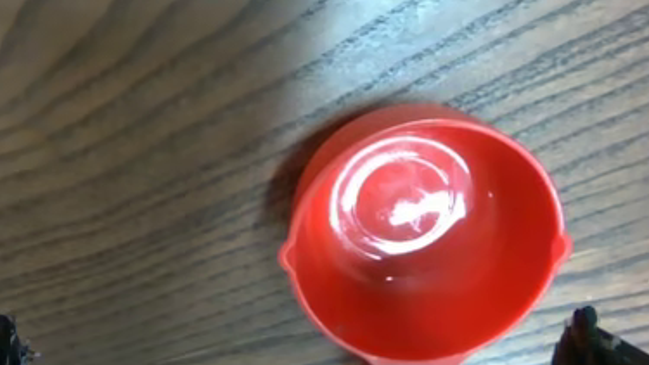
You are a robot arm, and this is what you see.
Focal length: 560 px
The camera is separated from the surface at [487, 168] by 144 millimeters.
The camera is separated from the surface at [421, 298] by 158 millimeters.
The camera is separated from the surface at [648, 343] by 180 millimeters.
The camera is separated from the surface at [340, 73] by 152 millimeters.
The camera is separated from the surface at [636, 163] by 165 millimeters.
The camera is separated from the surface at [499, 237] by 151 millimeters.
